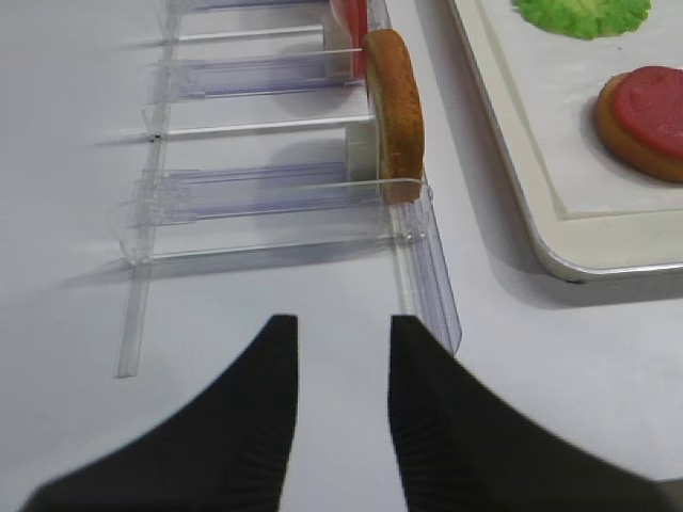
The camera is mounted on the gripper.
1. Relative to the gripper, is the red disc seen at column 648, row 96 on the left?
No.
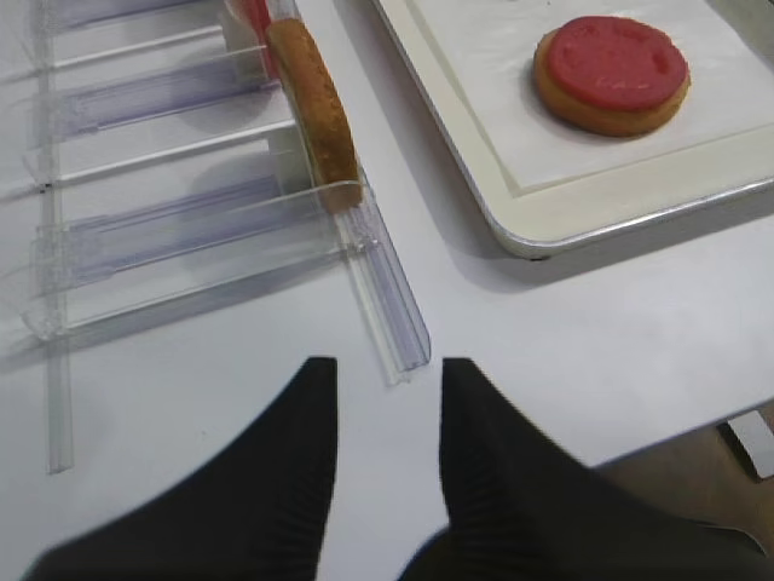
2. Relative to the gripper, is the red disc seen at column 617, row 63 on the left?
No.
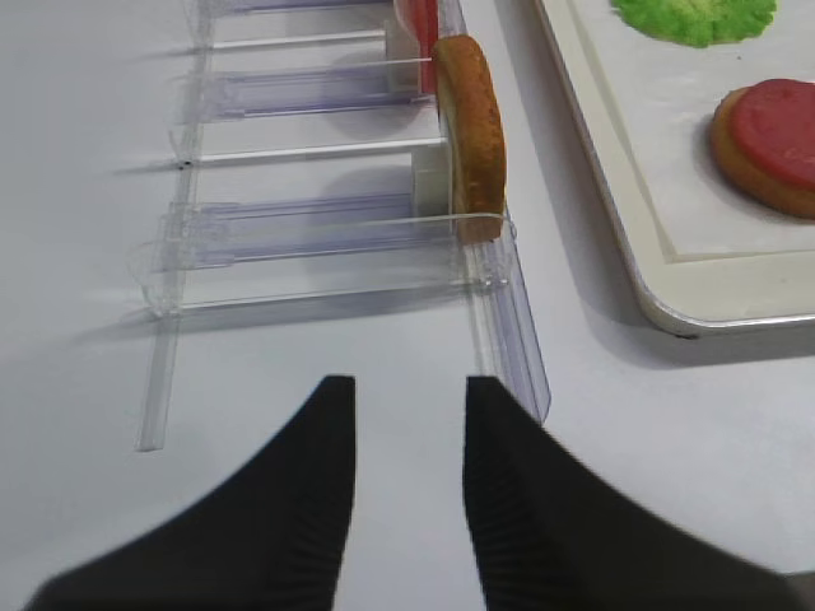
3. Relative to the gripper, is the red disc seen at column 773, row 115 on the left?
No.
